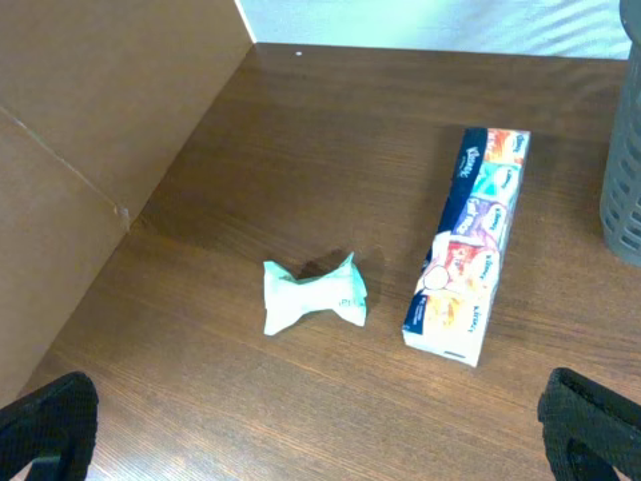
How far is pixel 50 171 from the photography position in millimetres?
541

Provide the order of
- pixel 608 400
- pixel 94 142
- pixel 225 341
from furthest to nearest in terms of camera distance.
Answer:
1. pixel 94 142
2. pixel 225 341
3. pixel 608 400

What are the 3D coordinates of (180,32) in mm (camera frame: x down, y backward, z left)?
(-319, -669, 214)

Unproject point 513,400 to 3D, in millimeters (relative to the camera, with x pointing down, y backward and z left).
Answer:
(151, -404, -183)

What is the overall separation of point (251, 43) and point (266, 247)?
0.458m

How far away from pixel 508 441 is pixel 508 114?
1.328 ft

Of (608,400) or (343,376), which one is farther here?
(343,376)

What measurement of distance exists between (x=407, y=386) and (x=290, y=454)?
0.138m

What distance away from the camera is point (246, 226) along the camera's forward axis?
603 millimetres

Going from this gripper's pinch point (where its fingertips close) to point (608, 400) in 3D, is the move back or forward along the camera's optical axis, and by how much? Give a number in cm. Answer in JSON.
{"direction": "back", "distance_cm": 2.0}

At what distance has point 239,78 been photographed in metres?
0.781

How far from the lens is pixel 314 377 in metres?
0.469

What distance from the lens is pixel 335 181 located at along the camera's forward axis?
59.8 cm

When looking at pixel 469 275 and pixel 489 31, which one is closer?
pixel 469 275

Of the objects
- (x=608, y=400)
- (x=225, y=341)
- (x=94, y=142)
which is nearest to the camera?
(x=608, y=400)

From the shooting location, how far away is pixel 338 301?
46.8 cm

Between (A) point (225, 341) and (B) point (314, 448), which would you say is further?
(A) point (225, 341)

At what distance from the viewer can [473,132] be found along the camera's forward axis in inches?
19.83

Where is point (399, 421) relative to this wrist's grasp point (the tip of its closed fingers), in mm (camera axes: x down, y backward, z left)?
(144, -328, -77)

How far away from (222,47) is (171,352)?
20.47 inches

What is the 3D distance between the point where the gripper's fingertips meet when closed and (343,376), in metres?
0.383

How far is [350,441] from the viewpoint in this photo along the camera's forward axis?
0.427 m

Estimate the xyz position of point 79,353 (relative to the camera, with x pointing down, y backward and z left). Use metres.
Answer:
(0.148, -0.574, 0.317)

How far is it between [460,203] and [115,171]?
47.4cm

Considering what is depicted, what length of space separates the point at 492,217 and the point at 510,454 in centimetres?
22.5

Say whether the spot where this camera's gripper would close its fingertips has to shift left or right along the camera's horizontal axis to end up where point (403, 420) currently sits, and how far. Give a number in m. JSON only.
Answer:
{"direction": "right", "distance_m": 0.081}

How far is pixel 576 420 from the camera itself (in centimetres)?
8.1
